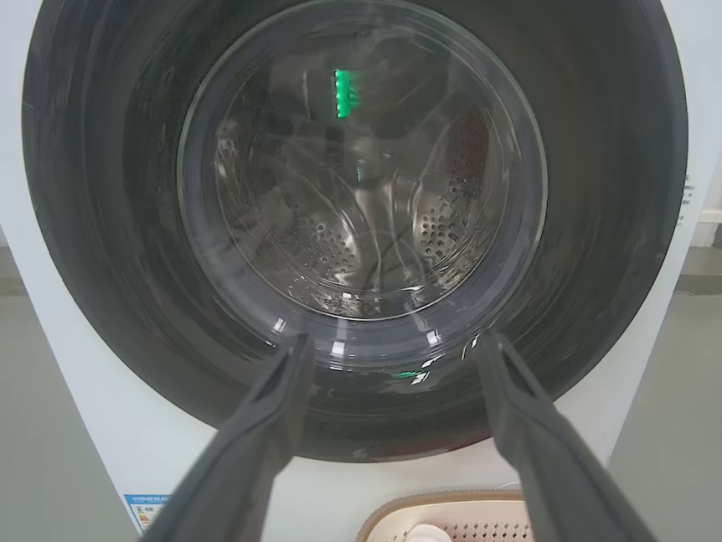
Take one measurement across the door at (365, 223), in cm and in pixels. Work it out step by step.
Actual size: about 47.2 cm
Opposite edges: (38, 223), (675, 223)
Apparent size = 675 - 38 = 637 px
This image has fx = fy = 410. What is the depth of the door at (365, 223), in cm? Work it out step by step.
Distance from the camera = focal length * actual size / apparent size = 410 * 47.2 / 637 = 30.4 cm
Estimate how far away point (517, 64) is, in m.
0.28
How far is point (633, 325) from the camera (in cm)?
40.3
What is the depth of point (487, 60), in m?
0.29
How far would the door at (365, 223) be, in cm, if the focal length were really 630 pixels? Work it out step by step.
Distance from the camera = focal length * actual size / apparent size = 630 * 47.2 / 637 = 46.7 cm
